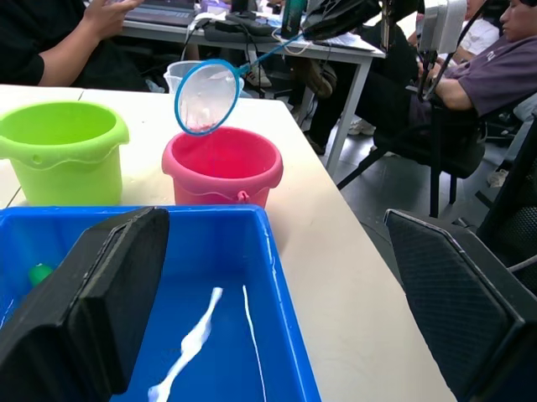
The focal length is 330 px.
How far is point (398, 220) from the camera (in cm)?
9.2
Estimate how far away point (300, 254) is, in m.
0.35
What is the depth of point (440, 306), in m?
0.07
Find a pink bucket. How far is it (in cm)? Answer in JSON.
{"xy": [230, 165], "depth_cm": 36.0}
